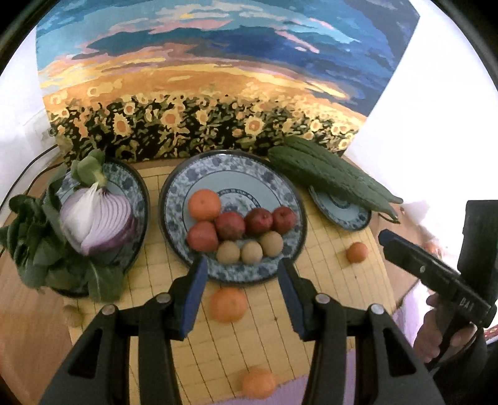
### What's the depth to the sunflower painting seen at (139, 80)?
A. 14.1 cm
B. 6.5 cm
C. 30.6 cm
A.

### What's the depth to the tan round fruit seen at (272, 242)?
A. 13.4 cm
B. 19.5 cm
B.

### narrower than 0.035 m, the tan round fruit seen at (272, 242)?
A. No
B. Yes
B.

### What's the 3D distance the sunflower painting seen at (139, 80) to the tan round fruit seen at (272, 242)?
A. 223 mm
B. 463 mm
A.

